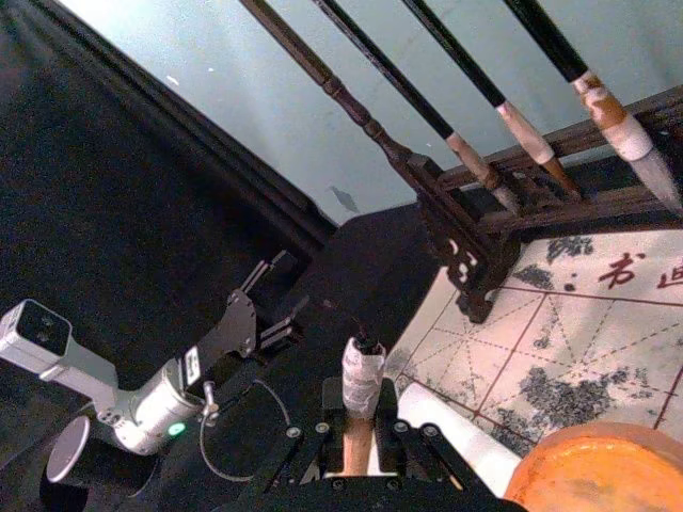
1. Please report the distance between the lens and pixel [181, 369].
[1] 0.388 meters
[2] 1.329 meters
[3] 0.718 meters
[1] 0.388 meters
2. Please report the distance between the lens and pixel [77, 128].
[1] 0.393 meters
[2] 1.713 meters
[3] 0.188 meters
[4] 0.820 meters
[4] 0.820 meters
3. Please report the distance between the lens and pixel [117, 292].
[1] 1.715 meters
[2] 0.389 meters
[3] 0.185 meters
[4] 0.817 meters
[4] 0.817 meters
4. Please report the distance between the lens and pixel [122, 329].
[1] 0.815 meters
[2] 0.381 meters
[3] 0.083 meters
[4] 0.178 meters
[1] 0.815 meters
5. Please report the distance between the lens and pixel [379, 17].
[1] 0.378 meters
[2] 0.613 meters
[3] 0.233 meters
[1] 0.378 meters
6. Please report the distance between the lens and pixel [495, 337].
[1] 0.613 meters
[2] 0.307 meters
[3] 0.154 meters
[2] 0.307 meters
